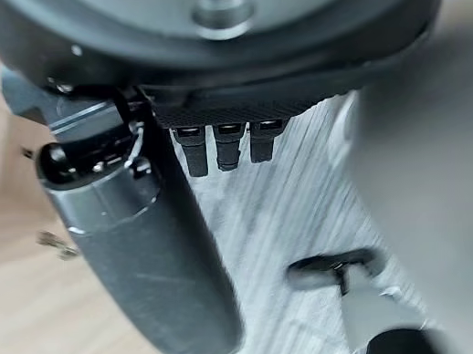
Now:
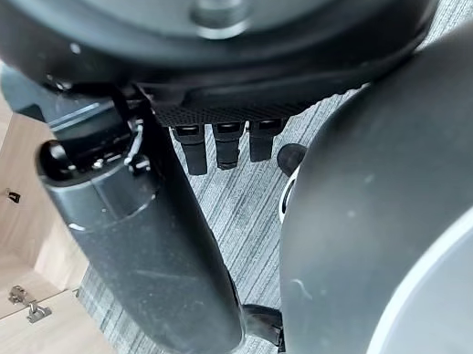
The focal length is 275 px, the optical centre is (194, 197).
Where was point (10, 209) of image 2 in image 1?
[27, 166]
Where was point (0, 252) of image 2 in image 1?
[22, 208]
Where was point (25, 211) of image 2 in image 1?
hidden
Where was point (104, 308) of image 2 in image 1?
hidden
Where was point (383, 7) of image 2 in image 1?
on the gripper
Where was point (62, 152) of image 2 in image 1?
on the gripper
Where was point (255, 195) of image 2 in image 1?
hidden
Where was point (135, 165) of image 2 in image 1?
moved
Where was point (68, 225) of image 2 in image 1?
on the gripper
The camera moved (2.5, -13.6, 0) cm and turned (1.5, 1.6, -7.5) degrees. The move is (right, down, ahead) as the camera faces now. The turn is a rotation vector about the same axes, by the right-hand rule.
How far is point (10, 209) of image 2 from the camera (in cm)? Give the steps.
Match in image 1: (27, 166)
Lens distortion: small
Without the rotation = (27, 166) rotated by (-1.5, -1.6, 7.5) degrees = (22, 150)
Disparity in y = 150 - 209 = -59 px
Pixels from centre = 150 - 197 = -47 px
Depth = (focal length × move down - pixels from centre × move ahead) / disparity = (275 × (-13.6) - (-47) × 0) / (-59) = (-3740 - 0) / (-59) = -3740 / (-59) = 63.4 cm
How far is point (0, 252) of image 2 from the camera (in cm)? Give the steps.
Match in image 1: (22, 208)
Lens distortion: small
Without the rotation = (22, 208) rotated by (-1.5, -1.6, 7.5) degrees = (11, 192)
Disparity in y = 192 - 252 = -60 px
Pixels from centre = 192 - 197 = -5 px
Depth = (focal length × move down - pixels from centre × move ahead) / disparity = (275 × (-13.6) - (-5) × 0) / (-60) = (-3740 - 0) / (-60) = -3740 / (-60) = 62.3 cm
